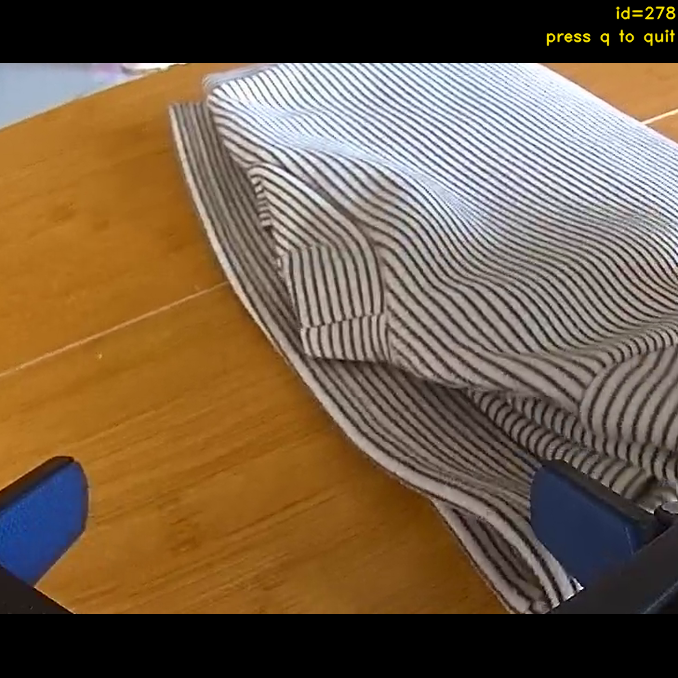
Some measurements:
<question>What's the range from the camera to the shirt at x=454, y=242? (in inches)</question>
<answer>9.3</answer>
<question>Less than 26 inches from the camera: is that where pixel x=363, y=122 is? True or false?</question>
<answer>true</answer>
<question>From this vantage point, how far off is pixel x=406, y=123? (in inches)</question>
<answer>11.6</answer>
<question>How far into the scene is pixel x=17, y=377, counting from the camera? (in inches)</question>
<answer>10.1</answer>
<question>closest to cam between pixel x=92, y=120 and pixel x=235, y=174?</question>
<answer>pixel x=235, y=174</answer>
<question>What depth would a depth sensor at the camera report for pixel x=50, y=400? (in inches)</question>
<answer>9.7</answer>
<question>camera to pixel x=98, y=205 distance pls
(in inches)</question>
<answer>13.5</answer>
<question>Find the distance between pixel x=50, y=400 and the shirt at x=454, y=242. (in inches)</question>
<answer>6.2</answer>
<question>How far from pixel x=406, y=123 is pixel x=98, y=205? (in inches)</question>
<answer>6.5</answer>
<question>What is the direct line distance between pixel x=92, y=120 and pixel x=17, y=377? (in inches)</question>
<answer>9.3</answer>
